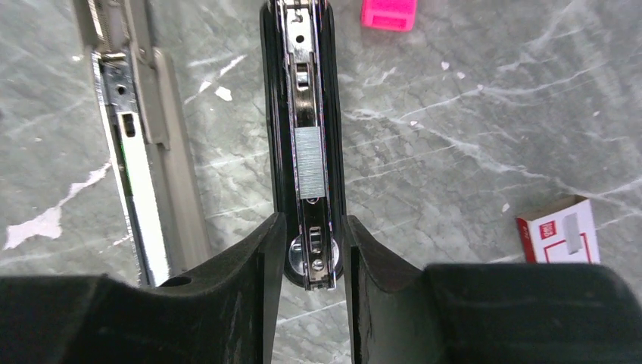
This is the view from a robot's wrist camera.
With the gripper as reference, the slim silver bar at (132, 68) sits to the left.
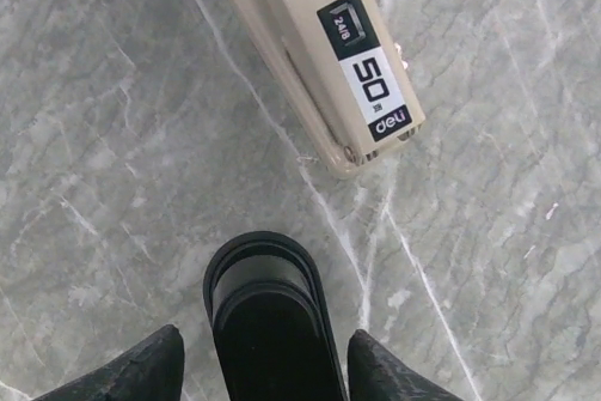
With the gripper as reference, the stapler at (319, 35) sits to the right.
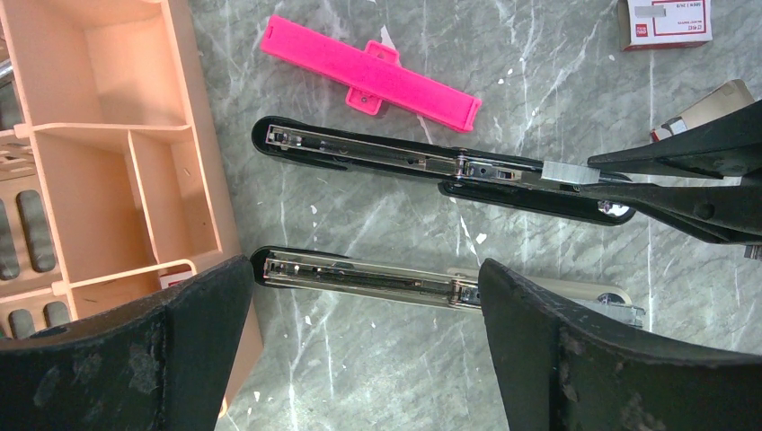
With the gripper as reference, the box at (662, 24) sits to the right.
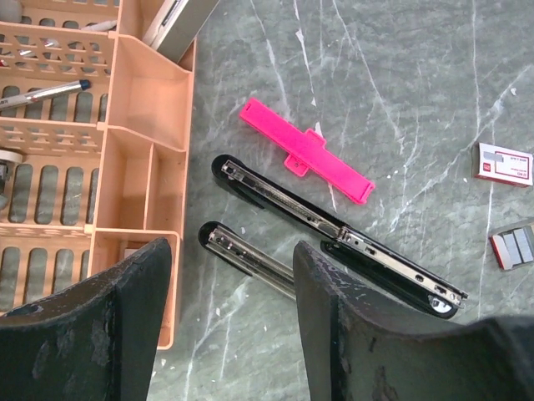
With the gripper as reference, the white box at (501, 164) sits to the right.
